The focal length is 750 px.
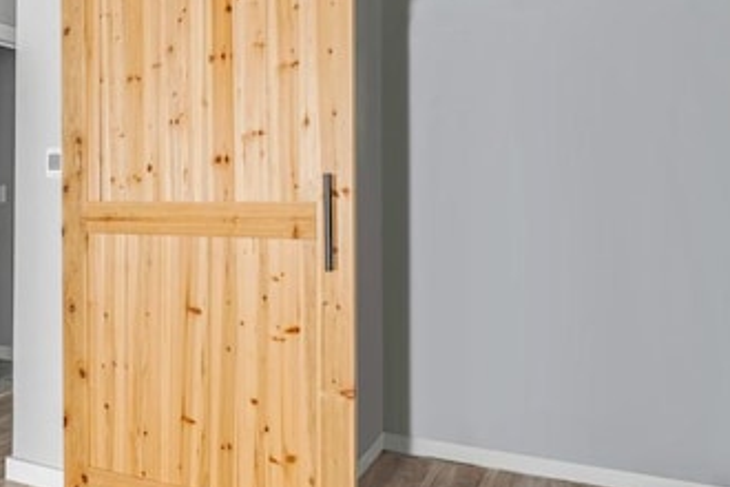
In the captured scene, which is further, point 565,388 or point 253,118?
point 565,388

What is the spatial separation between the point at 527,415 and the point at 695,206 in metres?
1.05

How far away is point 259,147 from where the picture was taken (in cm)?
239

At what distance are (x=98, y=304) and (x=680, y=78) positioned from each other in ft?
7.62

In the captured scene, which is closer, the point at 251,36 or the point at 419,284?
the point at 251,36

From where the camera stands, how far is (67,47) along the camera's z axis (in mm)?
2601

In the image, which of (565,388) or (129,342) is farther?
(565,388)

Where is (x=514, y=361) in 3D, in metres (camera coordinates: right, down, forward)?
(0.59, 0.48, 3.31)

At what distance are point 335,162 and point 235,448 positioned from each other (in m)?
1.00

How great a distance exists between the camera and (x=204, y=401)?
2.53 meters

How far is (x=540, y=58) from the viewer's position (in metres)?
3.17

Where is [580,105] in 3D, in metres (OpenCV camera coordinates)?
(0.84, -0.56, 3.14)

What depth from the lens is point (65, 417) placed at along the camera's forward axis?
2733 mm

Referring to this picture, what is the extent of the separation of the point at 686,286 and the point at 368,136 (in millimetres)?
1320

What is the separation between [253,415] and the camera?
8.13 ft

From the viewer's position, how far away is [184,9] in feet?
7.99

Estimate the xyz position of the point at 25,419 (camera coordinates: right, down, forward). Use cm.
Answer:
(-133, 69, 284)

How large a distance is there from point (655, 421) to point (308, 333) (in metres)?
1.50

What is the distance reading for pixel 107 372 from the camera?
2649 millimetres

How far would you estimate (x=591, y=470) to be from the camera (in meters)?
3.21

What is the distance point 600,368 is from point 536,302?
1.11 ft
